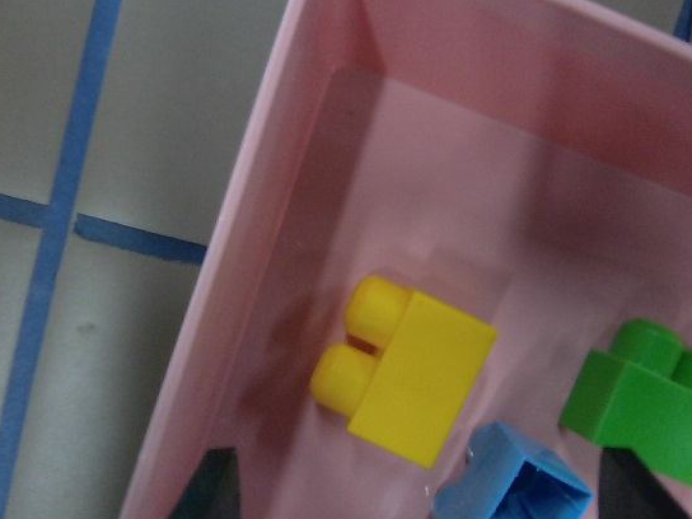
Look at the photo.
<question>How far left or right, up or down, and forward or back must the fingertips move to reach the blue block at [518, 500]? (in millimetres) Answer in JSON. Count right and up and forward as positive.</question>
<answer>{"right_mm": 46, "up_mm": -59, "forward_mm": 80}</answer>
